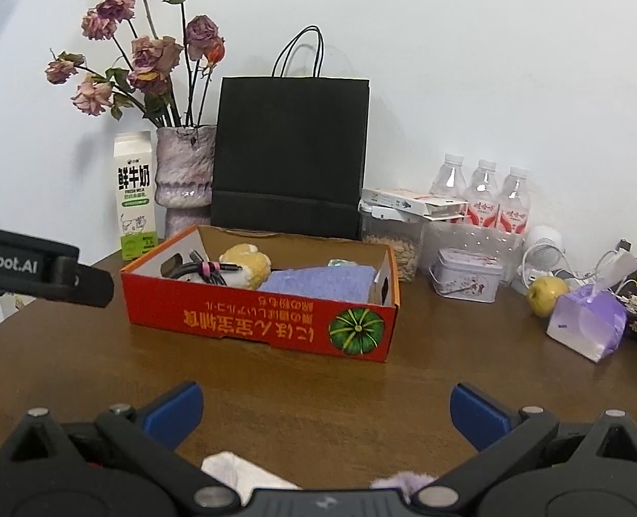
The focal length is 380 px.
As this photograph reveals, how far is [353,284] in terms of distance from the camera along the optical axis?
47.1cm

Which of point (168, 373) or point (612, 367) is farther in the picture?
point (612, 367)

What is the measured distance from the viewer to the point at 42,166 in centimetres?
82.6

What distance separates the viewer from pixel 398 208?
1.921ft

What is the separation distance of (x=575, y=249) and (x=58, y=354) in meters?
0.887

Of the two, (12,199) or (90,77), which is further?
(12,199)

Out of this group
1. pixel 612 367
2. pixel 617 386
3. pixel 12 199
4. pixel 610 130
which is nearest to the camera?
pixel 617 386

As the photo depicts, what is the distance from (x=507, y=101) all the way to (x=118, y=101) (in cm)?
69.3

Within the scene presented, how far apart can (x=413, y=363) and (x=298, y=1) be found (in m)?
0.661

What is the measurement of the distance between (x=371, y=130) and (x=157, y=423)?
0.657 meters

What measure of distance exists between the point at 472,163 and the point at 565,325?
0.338 m

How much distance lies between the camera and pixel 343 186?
1.944ft

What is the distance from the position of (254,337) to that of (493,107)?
56.8 centimetres

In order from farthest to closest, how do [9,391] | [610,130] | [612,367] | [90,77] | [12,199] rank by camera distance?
[12,199]
[610,130]
[90,77]
[612,367]
[9,391]

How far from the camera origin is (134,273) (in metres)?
0.440

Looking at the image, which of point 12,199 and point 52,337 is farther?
point 12,199

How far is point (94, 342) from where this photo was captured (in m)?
0.396

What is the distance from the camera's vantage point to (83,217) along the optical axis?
847mm

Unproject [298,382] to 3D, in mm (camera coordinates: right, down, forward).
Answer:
(-21, 124, 367)

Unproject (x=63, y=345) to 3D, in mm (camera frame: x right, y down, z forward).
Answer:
(-312, 97, 381)

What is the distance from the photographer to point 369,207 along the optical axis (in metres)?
0.602

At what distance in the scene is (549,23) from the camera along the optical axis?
0.521 metres

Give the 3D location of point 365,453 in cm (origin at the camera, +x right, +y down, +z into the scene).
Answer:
(3.8, 15.9, 28.2)
